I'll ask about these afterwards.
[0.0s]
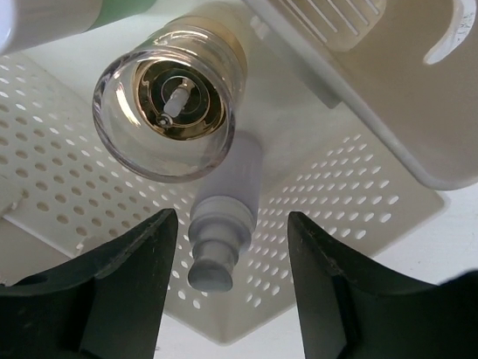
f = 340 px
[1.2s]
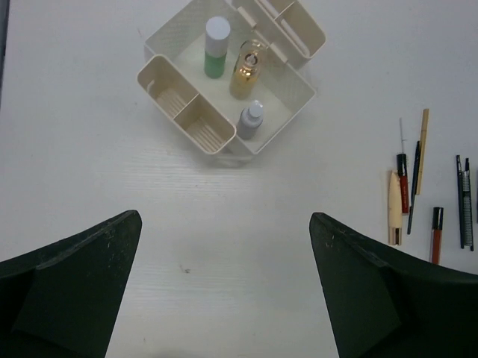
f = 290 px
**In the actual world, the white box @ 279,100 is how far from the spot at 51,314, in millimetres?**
About 447 mm, straight-line.

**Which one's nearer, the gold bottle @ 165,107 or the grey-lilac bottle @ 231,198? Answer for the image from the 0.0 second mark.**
The gold bottle, I think.

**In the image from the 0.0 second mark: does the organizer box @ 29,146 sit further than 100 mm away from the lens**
yes

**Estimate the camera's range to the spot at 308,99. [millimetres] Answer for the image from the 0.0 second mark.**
I'd estimate 194 mm.

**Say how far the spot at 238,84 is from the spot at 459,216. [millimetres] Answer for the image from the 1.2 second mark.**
439 mm or so.

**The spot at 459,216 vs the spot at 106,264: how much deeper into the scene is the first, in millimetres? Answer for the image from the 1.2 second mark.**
The spot at 459,216 is farther by 387 mm.

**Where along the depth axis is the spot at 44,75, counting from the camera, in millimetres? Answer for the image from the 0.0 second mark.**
Maybe 193 mm.

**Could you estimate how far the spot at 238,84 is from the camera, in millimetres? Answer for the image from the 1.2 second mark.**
The depth is 414 mm.

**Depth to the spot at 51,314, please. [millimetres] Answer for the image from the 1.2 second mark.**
79 mm or so.

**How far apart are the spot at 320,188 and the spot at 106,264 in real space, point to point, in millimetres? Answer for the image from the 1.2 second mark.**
They're about 409 mm apart.

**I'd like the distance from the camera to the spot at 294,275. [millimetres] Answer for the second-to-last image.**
Looks like 133 mm.

